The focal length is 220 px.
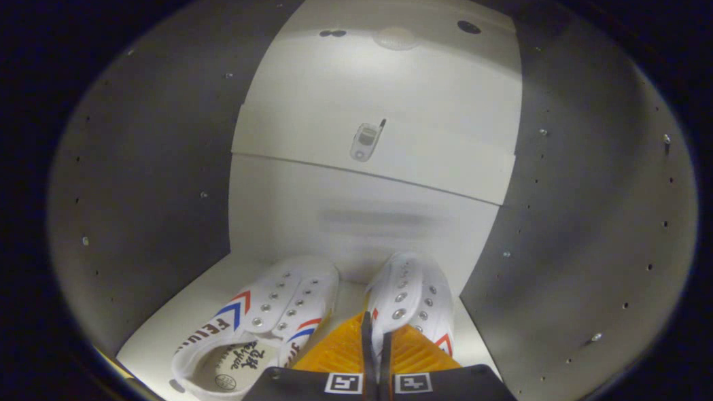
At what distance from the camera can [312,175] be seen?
0.875 ft

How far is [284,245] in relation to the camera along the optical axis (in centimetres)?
29.4

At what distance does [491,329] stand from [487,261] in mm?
107

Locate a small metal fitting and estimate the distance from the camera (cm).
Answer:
(508, 255), 21.0 cm

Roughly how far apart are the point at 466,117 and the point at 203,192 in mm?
335

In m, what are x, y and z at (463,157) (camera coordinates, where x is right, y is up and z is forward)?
(0.127, 0.063, 0.244)

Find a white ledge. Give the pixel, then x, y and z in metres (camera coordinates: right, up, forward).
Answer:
[414,161], at (0.066, 0.054, 0.252)

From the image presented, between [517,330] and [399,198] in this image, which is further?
[399,198]

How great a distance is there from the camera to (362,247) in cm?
28.4

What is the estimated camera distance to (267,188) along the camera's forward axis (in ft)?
0.90

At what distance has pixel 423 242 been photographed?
0.902ft

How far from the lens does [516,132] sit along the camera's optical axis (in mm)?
229

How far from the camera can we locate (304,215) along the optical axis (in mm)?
280

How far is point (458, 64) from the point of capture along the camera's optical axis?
0.21m

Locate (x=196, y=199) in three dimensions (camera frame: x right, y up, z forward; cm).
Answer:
(-19.2, 0.8, 21.7)

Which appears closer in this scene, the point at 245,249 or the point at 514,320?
the point at 514,320

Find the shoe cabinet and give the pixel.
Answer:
(142,175)

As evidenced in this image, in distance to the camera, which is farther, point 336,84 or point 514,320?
point 336,84

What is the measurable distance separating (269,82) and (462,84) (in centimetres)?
24.6

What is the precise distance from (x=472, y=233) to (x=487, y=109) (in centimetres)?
19.1

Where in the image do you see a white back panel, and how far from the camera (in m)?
(374, 223), 0.274 m
